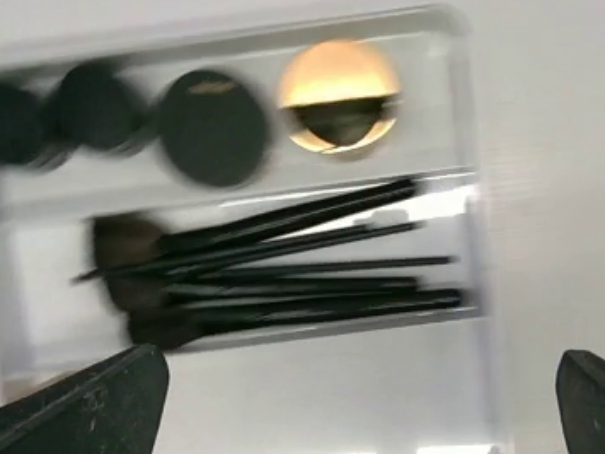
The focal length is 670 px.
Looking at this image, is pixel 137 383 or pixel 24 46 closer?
pixel 137 383

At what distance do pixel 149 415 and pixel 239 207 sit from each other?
0.795 feet

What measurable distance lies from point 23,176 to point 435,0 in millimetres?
253

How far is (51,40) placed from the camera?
1.334 feet

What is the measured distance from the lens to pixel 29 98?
374mm

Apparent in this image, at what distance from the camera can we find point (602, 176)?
36.6 centimetres

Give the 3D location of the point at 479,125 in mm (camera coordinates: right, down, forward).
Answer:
(101, -57, 375)

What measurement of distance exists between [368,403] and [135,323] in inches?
5.45

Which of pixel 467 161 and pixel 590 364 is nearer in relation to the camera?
pixel 590 364

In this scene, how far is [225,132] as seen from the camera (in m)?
0.362

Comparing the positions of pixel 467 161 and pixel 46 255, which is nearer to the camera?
pixel 467 161

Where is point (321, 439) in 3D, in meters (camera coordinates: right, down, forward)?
(0.011, 0.124, 0.381)

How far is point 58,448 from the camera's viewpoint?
106mm

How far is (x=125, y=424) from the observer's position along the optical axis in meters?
0.132

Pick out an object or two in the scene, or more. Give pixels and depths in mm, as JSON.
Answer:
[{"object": "tan compact", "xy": [338, 94], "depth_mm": 333}]

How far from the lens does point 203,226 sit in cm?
38.5

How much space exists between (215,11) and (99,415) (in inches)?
12.34

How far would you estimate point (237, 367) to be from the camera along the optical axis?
387 millimetres
